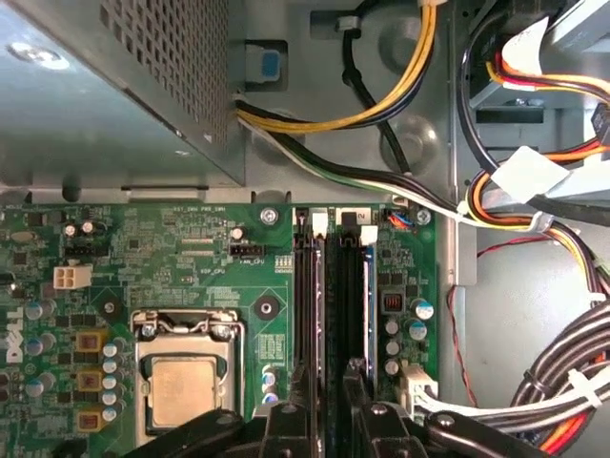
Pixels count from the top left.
[request] Which is closer to where the photo was taken from, the motherboard at (172, 259) or the grey power supply box at (106, 86)?
[reply] the grey power supply box
[request] Along the viewing direction, how far away is the CPU at (186, 386)? Measure in mm.
[reply] around 174 mm
[request] At what distance from the camera does pixel (516, 318) appear? Measure in mm.
[reply] around 194 mm
[request] Compute the depth of pixel (496, 438) in camera coordinates. Measure in mm.
[reply] around 87 mm
